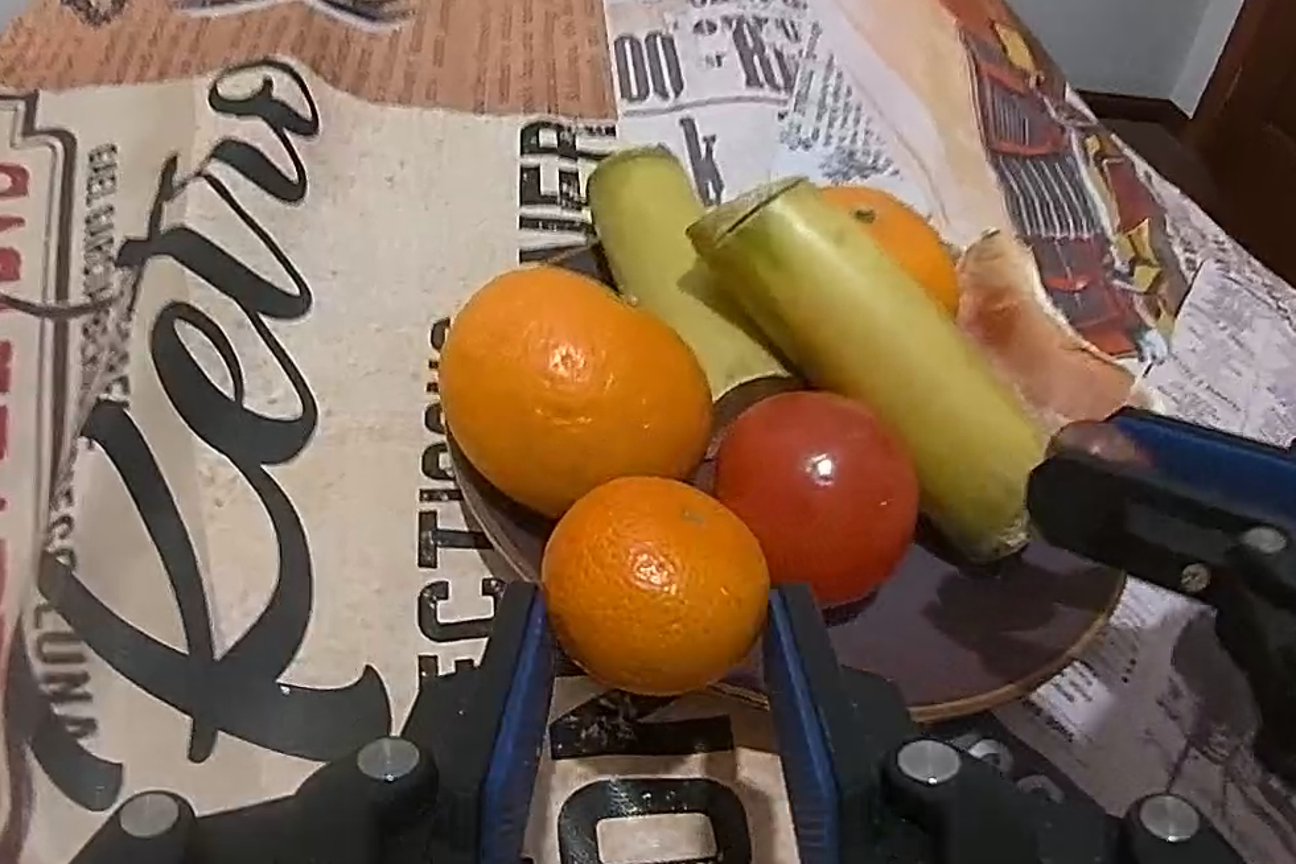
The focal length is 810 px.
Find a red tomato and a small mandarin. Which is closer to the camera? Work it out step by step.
Red tomato: pixel (818, 494), depth: about 16.2 cm
Small mandarin: pixel (657, 587), depth: about 11.7 cm
Depths: 11.7 < 16.2
Closer: small mandarin
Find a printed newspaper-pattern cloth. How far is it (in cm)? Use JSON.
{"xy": [201, 369], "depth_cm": 20.3}
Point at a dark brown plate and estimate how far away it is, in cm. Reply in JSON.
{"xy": [1007, 646], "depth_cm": 16.9}
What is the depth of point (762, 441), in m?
0.167
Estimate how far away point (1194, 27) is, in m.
1.640
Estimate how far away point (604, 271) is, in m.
0.254
